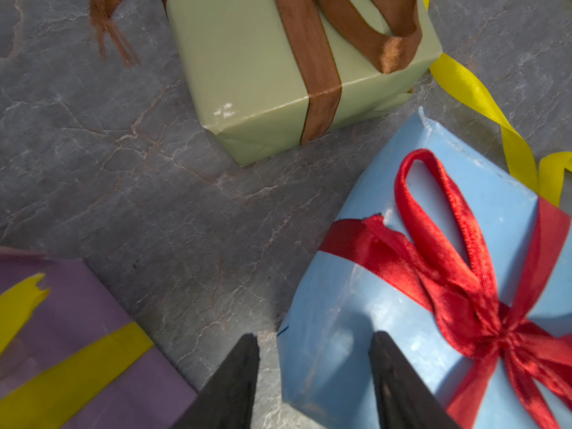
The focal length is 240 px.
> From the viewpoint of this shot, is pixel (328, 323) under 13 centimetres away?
yes
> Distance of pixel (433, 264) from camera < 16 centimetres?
yes
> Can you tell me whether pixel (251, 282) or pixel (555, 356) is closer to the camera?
Closer: pixel (555, 356)
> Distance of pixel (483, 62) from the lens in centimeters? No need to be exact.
It's roughly 19 centimetres from the lens.
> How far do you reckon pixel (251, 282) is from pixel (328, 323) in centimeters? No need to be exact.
Roughly 9 centimetres in a straight line.
